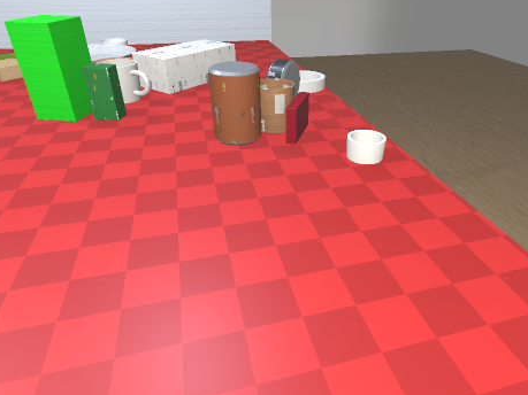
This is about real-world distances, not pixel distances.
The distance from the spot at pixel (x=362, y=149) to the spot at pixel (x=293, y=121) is 116 mm.
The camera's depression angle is 32 degrees.
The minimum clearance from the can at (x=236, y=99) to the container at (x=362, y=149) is 138 mm.
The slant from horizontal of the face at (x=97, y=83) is 90 degrees.
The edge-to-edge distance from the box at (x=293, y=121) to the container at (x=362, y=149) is 79 mm.
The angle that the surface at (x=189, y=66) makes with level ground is 90 degrees.
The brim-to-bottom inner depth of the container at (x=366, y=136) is 26 mm.
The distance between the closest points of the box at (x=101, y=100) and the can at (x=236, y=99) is 187 mm.
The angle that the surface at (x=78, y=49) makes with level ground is 90 degrees.
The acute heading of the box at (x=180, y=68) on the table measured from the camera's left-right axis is 52 degrees.
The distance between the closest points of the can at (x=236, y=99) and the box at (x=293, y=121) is 42 mm.
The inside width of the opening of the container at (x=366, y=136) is 46 mm.
